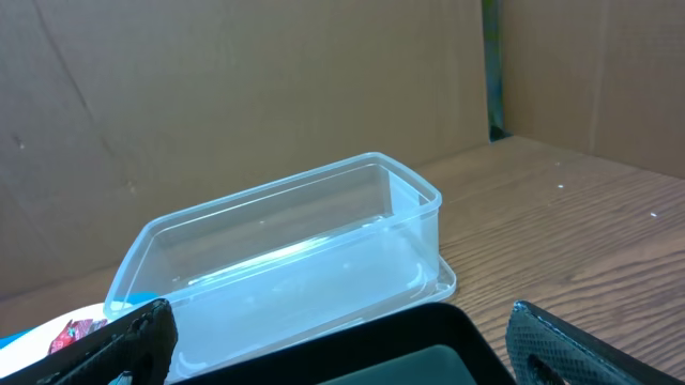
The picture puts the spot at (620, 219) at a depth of 0.40 metres.
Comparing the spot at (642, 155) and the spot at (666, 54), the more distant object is the spot at (642, 155).
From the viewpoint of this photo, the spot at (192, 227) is 0.44 metres away.
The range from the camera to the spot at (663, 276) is 0.31 metres.
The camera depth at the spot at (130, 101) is 0.51 metres.
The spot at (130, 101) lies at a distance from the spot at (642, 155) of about 0.74 metres.
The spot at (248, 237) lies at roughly 0.47 metres from the camera.
